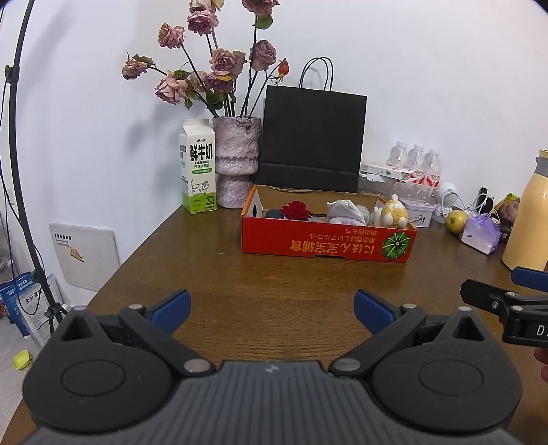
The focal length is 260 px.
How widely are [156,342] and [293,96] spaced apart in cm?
61.9

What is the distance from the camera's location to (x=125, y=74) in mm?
459

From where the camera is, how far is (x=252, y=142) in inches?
24.06

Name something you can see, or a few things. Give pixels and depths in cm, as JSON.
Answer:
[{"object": "red cardboard box", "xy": [325, 241], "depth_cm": 44.1}, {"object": "milk carton", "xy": [199, 168], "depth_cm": 58.8}, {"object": "black paper bag", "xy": [312, 140], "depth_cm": 60.0}, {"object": "yellow plush toy", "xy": [394, 212], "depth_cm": 43.0}, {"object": "brown wooden table", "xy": [274, 308], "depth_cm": 32.9}]

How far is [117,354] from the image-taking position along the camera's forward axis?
55mm

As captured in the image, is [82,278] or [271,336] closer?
[271,336]

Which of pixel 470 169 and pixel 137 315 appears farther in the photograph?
pixel 470 169

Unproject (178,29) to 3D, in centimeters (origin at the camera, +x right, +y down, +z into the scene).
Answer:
(-21.8, -45.9, 42.6)

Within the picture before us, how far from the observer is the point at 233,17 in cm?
55.5

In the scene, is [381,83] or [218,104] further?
[381,83]

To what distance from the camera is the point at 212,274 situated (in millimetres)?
391

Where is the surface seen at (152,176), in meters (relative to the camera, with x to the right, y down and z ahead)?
(-0.393, -0.169, 0.758)

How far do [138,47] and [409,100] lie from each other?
0.872m

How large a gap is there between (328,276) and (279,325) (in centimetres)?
14.3

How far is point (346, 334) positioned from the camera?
0.287 meters

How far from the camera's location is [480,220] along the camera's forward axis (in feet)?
1.694

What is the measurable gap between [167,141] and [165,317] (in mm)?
736

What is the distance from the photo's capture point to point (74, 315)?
0.234ft
